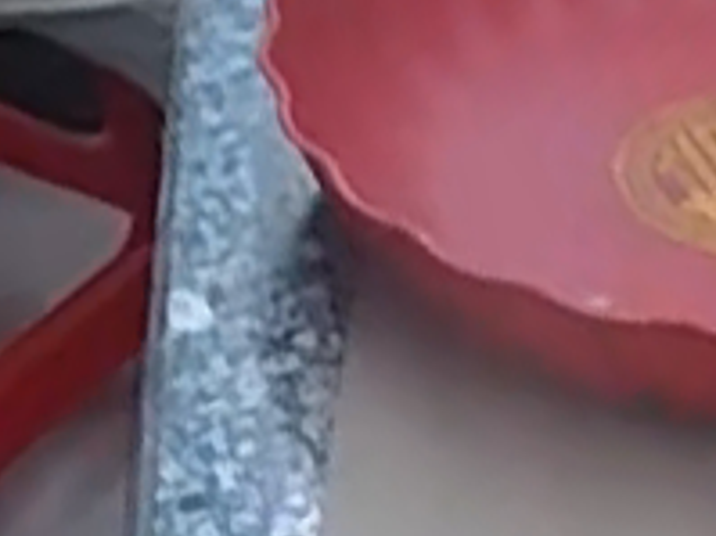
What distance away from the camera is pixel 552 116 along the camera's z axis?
564 mm

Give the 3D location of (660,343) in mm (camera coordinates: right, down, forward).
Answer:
(63, 16, 435)

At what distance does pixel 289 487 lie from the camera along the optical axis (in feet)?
1.532

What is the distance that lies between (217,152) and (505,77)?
0.081 m

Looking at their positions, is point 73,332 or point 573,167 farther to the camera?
point 73,332

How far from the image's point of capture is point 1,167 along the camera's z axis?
81.82 inches

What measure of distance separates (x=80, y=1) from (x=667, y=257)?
0.796 meters

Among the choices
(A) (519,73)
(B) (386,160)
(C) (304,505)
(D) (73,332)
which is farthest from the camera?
(D) (73,332)

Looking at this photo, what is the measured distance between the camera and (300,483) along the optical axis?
46.9cm

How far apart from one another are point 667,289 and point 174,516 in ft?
0.425

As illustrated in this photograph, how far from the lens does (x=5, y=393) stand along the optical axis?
1435 mm

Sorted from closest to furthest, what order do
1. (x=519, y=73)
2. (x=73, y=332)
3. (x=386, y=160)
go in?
(x=386, y=160) < (x=519, y=73) < (x=73, y=332)

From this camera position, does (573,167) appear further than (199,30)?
No

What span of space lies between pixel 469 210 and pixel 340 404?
0.060 m

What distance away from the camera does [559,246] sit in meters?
0.509

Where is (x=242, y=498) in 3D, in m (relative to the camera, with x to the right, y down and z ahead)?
(-0.025, 0.051, 0.467)

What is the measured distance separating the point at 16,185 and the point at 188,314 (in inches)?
64.05

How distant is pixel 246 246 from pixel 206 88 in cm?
7.6

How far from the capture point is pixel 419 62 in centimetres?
56.0

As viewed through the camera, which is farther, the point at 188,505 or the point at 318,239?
the point at 318,239

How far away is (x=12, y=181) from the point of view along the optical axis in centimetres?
210.8

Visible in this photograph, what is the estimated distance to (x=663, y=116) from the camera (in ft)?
1.866

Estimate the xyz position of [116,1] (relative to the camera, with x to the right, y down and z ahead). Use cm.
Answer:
(-14.4, -15.9, 126.6)
